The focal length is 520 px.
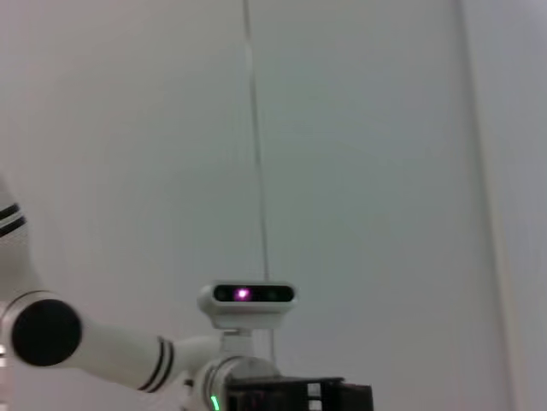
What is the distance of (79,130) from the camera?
2.565 ft

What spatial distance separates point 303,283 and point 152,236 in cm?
24.5

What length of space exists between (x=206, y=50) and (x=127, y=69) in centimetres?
12.5

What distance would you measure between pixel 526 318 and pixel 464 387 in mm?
149

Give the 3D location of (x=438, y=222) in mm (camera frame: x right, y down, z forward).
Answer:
(264, 26, 860)

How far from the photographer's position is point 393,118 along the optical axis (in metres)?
0.863

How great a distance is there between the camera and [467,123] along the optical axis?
884 mm

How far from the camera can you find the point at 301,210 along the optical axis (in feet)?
2.711

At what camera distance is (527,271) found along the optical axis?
776 mm

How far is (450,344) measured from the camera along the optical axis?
0.840 meters

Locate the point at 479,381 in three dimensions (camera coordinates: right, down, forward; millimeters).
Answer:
(321, 279, 837)

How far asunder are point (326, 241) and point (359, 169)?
131mm

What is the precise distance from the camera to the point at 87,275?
2.523 ft

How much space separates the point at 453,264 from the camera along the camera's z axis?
0.856 m

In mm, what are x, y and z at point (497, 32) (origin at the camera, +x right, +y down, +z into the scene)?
(337, -270, 810)

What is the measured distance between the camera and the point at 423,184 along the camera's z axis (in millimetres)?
862

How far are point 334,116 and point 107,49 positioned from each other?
368 mm

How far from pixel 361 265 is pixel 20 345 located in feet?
1.744
